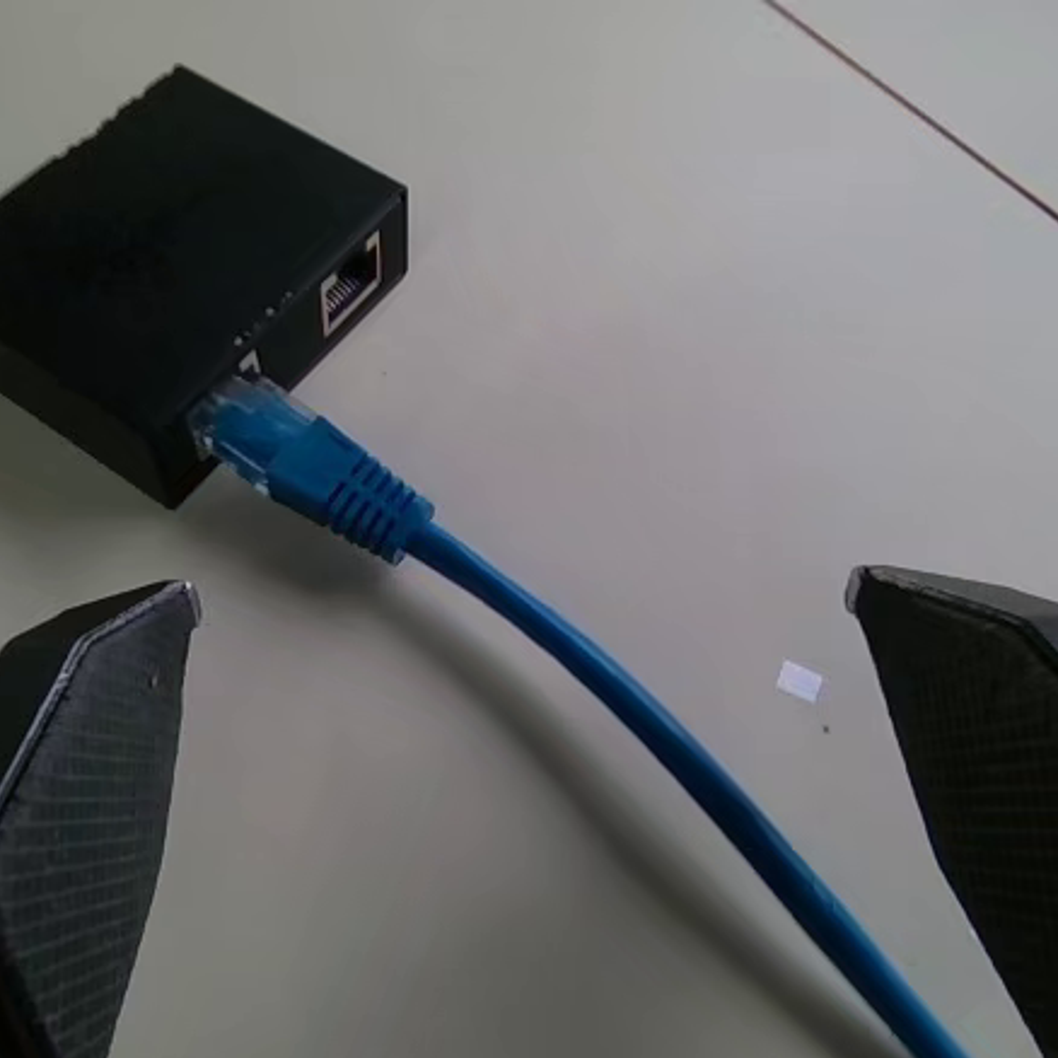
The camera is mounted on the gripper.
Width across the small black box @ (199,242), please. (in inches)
about 2.6in
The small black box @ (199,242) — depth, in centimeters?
about 15.4cm
